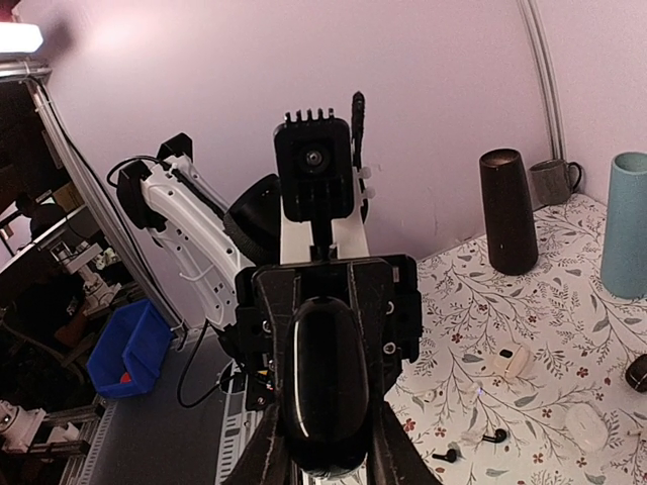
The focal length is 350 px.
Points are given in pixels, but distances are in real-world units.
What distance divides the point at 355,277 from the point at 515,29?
0.740 m

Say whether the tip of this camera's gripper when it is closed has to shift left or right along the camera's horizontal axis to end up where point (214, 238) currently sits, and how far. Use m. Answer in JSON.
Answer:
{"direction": "left", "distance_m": 0.110}

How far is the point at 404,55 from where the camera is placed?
58.7cm

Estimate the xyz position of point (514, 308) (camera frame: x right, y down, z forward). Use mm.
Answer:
(308, 111, 497)

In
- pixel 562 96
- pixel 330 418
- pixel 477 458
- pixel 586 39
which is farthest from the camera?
pixel 562 96

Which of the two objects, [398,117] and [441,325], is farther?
[398,117]

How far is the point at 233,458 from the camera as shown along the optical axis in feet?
1.482

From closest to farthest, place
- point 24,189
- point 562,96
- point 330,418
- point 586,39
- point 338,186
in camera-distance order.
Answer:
point 330,418, point 338,186, point 586,39, point 562,96, point 24,189

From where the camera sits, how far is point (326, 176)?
160 millimetres

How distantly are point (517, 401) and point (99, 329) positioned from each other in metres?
1.490

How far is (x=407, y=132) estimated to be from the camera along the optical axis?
2.158ft

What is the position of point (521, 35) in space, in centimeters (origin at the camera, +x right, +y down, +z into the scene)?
(42.6, -44.4, 57.3)

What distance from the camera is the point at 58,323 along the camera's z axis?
121.7 cm

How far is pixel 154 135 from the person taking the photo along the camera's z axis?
1.993 ft

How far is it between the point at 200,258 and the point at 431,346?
37.0cm

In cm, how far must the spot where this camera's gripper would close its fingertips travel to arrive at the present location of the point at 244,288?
10.0

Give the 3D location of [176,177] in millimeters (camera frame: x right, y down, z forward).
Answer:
(-164, -70, 354)

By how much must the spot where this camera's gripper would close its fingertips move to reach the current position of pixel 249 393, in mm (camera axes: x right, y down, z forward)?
(-134, 216, 462)

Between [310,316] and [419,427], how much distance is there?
15.92 inches

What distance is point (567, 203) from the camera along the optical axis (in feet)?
2.132

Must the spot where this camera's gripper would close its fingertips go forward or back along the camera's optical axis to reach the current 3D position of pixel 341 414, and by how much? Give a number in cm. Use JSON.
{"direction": "back", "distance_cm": 2.0}

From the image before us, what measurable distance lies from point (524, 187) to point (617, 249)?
18.1 centimetres

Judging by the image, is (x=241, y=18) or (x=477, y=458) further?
(x=241, y=18)

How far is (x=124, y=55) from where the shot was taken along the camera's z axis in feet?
1.730

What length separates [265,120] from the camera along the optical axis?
62.2 cm

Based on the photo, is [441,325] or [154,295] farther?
[154,295]

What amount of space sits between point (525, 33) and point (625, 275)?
53.9 cm
